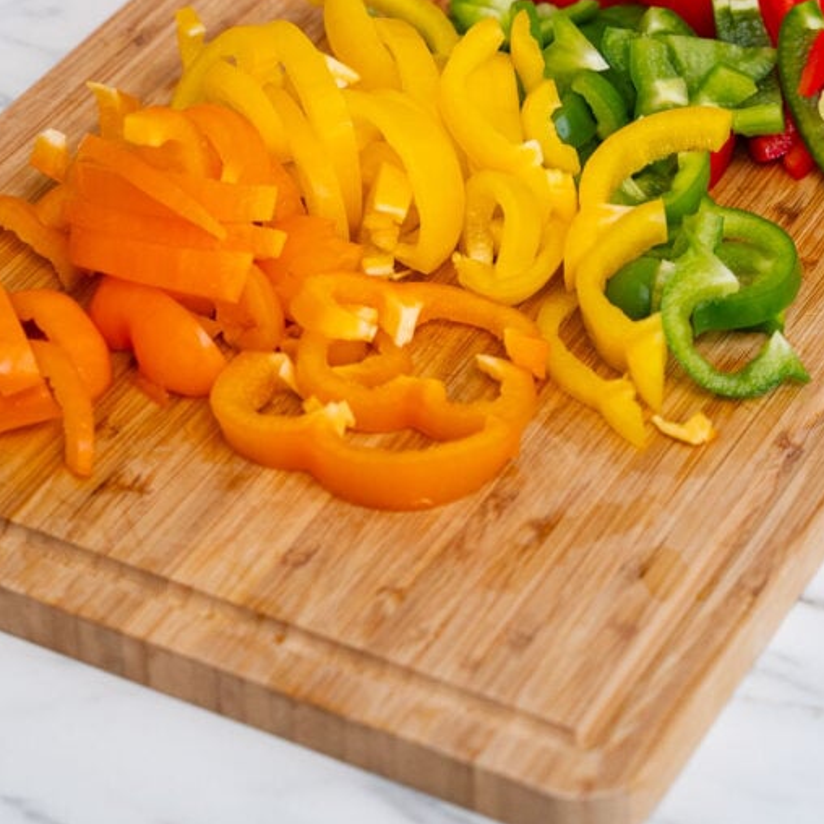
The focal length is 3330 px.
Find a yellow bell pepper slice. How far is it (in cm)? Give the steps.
Location: (609, 318)
Edges: (625, 211), (643, 403)
Size in the image = sqrt((643 - 625)**2 + (403 - 211)**2) = 193 px
Physical size ~ 5.6 cm
Distance from the camera = focal length * physical size / size in the image = 3330 * 5.6 / 193 = 96.6 cm
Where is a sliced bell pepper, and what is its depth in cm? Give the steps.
Location: (352, 456)
Edges: (213, 412), (502, 466)
Size in the image = sqrt((502 - 213)**2 + (466 - 412)**2) = 294 px
Physical size ~ 8.2 cm
Distance from the camera = focal length * physical size / size in the image = 3330 * 8.2 / 294 = 92.9 cm
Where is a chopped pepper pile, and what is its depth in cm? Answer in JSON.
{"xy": [472, 195], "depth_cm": 99.7}
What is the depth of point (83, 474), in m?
0.931
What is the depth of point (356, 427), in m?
0.941
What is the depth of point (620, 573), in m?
0.904
